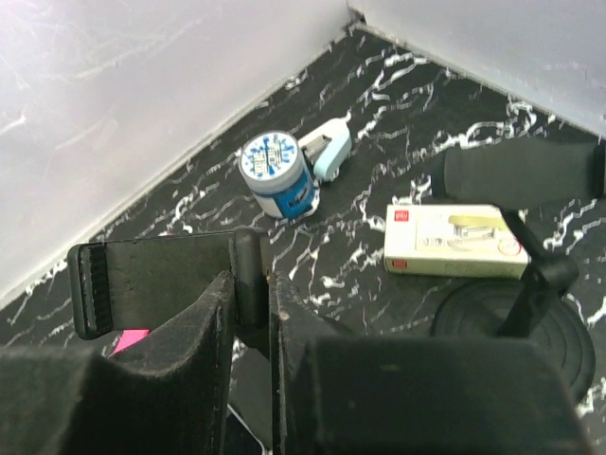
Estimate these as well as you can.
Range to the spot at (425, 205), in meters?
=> roughly 0.417 metres
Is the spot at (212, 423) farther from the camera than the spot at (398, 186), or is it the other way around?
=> the spot at (398, 186)
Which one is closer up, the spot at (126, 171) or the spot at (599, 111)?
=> the spot at (599, 111)
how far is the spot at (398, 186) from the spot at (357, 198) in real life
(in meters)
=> roughly 0.044 metres
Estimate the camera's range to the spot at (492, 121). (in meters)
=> roughly 0.450 metres
